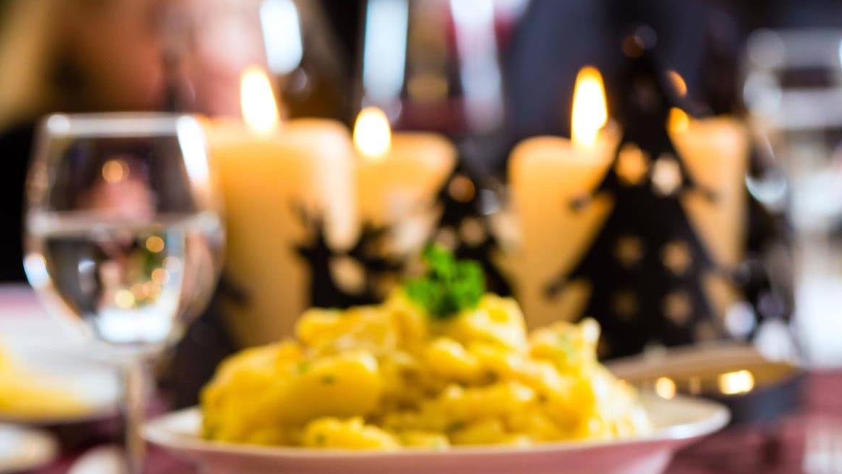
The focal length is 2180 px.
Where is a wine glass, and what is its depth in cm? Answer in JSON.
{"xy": [123, 242], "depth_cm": 106.5}
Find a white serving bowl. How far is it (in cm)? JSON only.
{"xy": [435, 467], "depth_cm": 88.8}
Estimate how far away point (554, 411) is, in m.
0.945
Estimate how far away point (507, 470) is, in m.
0.893
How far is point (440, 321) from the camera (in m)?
0.976
